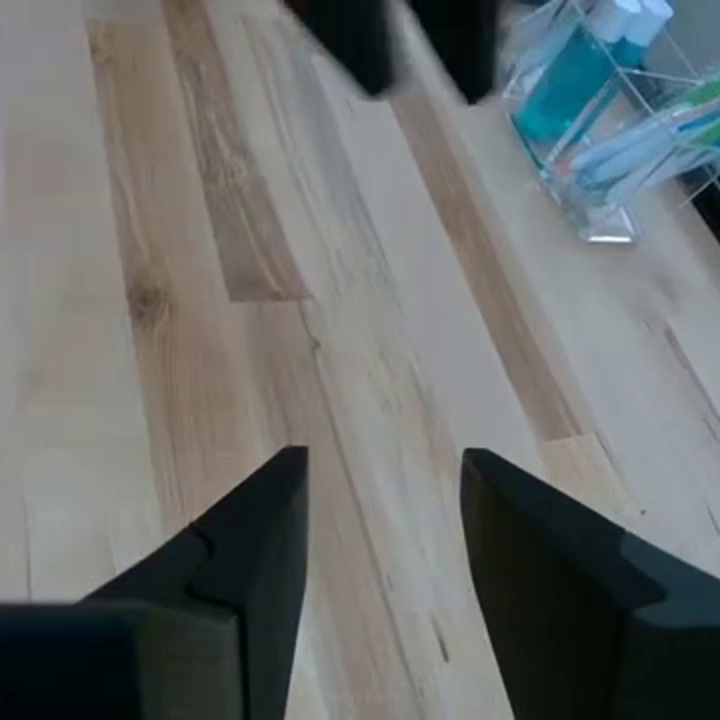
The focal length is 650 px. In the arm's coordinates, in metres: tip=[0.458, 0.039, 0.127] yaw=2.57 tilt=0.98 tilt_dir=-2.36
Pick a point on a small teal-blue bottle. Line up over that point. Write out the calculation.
Small teal-blue bottle: pixel (585, 67)
Going straight down, the gripper lands at: (231, 633)
Gap right in the image ≈ 0.174 m
Gap up in the image ≈ 0.314 m
Image right, in the arm's axes = (cos(yaw), sin(yaw)) = (cos(2.57), sin(2.57)) = (-0.841, 0.541)
Image up, in the arm's axes = (-sin(yaw), cos(yaw)) = (-0.541, -0.841)
Move = gap right × image right + gap up × image up = 0.174 × (-0.841, 0.541) + 0.314 × (-0.541, -0.841) = (-0.316, -0.170) m
Target = tip + move = (0.458, 0.039) + (-0.316, -0.170) = (0.142, -0.131) m
Length of the move = √((-0.316)² + (-0.170)²) = 0.359 m
Lined up before the move (within 0.02 m)? 0.359 ≥ 0.02, so no
